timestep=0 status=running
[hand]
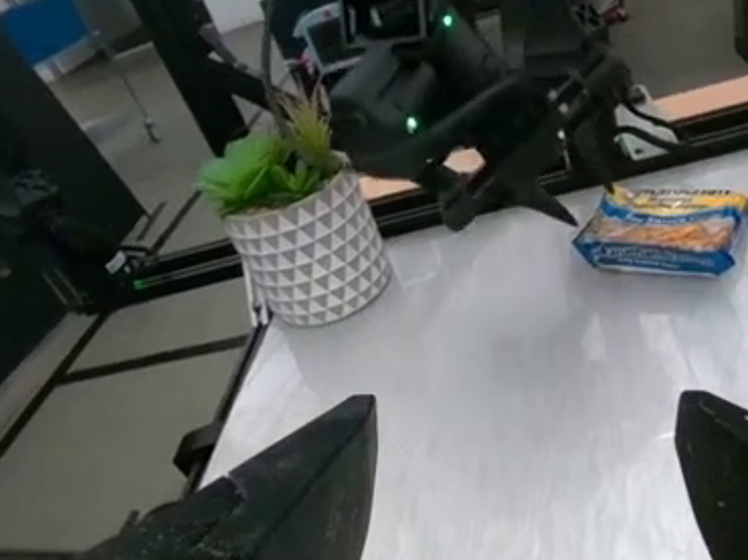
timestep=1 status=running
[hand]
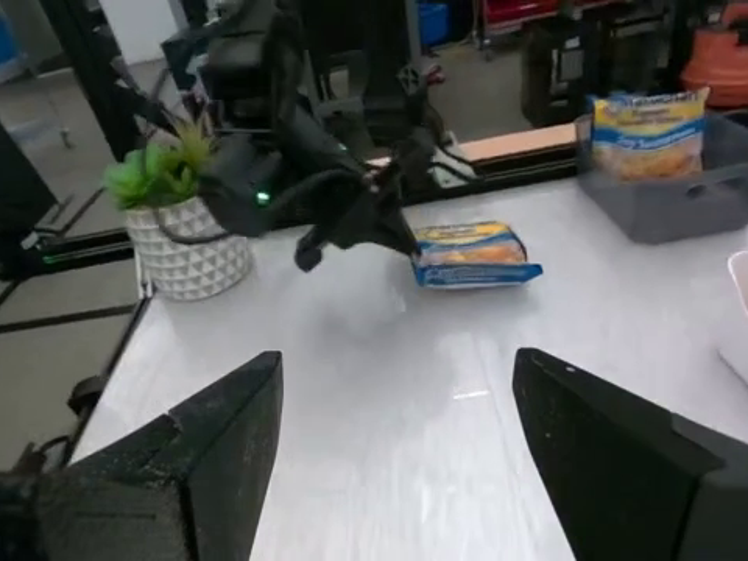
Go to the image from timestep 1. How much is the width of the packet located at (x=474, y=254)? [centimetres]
11.1

